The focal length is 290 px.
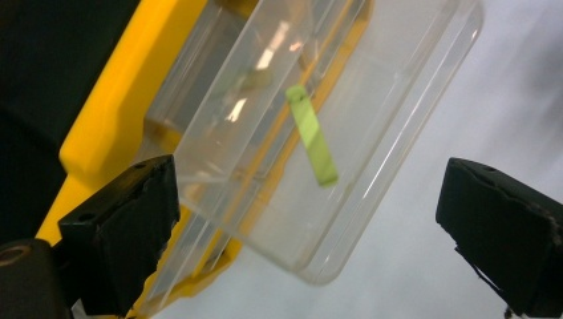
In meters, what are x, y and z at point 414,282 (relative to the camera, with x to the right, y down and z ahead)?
(0.169, 0.155, 0.363)

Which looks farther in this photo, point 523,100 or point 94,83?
point 523,100

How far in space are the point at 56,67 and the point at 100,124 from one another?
2.9 cm

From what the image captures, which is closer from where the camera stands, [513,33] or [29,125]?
[29,125]

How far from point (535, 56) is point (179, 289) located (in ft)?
1.59

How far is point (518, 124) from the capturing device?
0.35m

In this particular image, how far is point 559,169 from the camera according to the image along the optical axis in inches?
13.40

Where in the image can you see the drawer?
[387, 152]

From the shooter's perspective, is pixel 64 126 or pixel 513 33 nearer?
pixel 64 126

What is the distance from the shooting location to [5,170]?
11.5 centimetres

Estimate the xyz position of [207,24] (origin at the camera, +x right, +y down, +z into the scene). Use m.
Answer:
(-0.055, -0.100, 0.213)

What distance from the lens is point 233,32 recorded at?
0.704ft

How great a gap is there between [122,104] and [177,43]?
3.1cm

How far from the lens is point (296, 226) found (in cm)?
39.8

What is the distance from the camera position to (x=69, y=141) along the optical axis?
100 millimetres

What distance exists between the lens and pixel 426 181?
369 mm

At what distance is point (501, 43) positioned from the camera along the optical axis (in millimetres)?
362

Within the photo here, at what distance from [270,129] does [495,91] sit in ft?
0.97

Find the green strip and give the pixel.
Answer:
[312,137]
